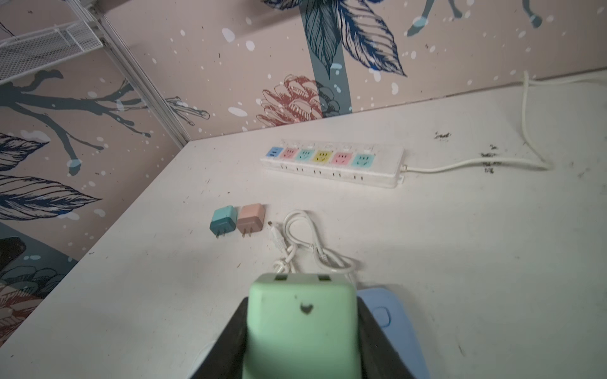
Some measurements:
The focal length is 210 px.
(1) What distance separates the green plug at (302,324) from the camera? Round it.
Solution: 7 cm
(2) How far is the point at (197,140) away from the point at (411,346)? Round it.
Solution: 80 cm
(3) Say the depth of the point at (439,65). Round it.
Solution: 50 cm
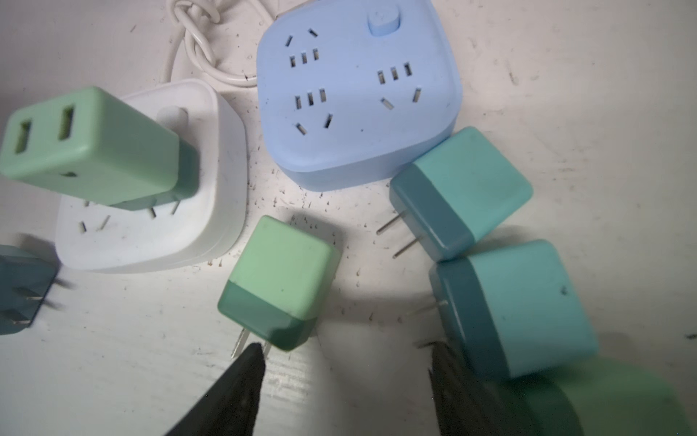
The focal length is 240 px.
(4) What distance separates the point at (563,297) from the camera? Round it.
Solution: 9 cm
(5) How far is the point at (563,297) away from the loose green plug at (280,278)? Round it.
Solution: 11 cm
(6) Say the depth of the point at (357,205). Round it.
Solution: 14 cm
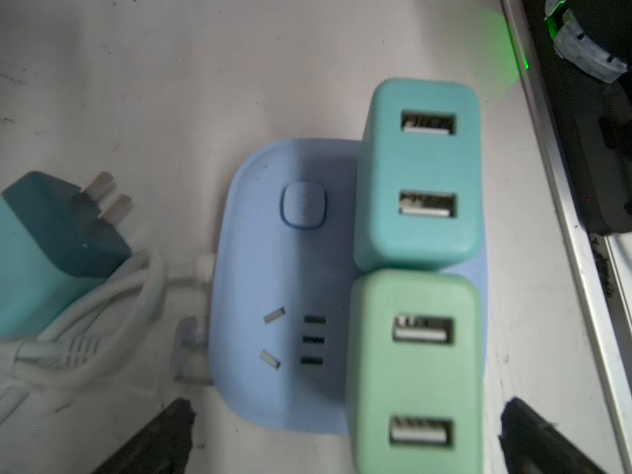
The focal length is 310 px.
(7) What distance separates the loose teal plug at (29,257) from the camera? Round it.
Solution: 12 cm
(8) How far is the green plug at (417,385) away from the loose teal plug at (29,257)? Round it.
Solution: 14 cm
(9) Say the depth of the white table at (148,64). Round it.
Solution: 16 cm
